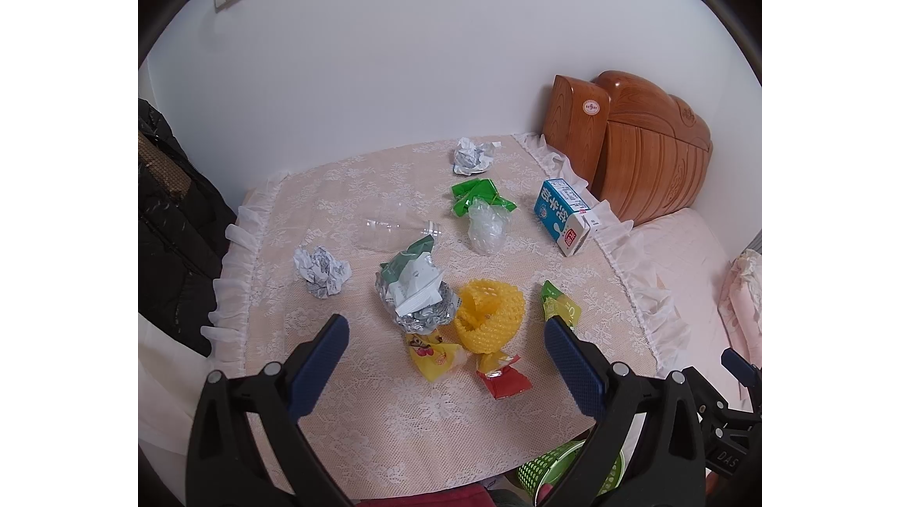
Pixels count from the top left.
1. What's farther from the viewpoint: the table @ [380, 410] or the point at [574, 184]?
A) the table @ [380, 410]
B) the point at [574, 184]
B)
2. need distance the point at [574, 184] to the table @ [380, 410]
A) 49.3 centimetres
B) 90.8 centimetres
A)
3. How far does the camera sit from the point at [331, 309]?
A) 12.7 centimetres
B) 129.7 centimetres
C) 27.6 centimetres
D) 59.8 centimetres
C)
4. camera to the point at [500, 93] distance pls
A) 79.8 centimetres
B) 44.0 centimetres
B)
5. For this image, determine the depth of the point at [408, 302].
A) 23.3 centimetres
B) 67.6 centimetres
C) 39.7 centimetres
A)
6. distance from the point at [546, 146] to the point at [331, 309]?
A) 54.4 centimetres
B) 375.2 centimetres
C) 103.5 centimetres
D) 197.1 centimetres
A)
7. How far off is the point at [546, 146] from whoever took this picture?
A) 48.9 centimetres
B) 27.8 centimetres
A)
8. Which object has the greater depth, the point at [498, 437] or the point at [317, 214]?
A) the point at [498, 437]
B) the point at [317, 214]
B)
